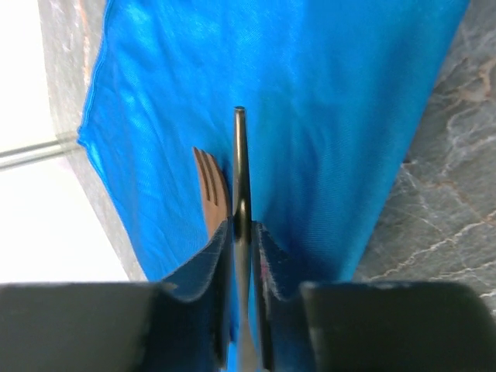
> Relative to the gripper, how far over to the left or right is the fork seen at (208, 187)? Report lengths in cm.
1.9cm to the left.
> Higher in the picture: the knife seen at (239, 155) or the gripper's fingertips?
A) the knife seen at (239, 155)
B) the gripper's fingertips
A) the knife seen at (239, 155)
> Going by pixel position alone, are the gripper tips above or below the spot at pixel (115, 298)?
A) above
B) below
A) above
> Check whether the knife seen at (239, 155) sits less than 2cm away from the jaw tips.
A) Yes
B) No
B) No
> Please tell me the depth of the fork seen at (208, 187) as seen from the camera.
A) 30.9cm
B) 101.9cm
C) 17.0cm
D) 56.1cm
C) 17.0cm
